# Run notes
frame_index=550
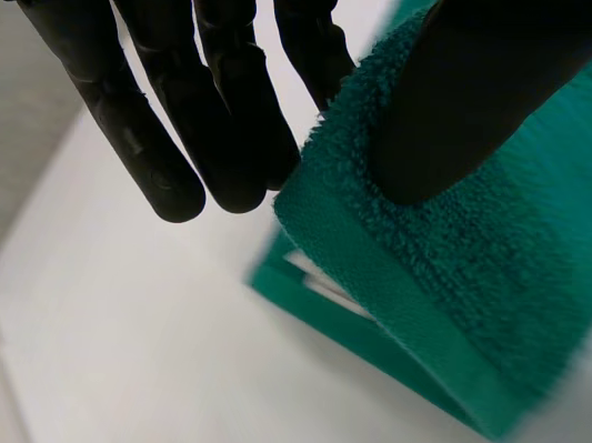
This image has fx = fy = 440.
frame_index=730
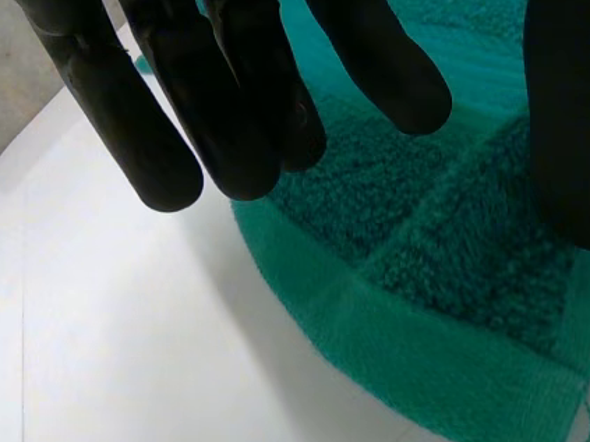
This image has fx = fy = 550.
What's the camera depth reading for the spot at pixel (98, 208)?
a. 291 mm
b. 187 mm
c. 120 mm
a
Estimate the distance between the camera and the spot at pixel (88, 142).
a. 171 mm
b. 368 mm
b
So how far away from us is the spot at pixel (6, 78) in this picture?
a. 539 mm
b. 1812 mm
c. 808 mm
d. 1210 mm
a
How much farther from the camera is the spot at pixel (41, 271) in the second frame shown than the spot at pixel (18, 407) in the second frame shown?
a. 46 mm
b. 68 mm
b
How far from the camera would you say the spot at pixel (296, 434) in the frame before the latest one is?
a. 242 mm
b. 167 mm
a
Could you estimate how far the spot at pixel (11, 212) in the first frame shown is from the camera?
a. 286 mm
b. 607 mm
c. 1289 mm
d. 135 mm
b
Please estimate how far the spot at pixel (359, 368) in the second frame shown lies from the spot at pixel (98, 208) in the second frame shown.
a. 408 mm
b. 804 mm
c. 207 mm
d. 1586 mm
c
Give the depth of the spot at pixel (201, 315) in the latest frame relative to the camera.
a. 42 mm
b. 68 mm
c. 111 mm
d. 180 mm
d
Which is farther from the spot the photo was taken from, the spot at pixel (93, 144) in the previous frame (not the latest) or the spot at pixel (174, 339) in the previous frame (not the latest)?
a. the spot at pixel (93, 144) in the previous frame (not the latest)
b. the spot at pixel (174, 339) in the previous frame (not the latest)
a
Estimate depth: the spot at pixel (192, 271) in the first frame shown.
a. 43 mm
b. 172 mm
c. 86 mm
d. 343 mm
d
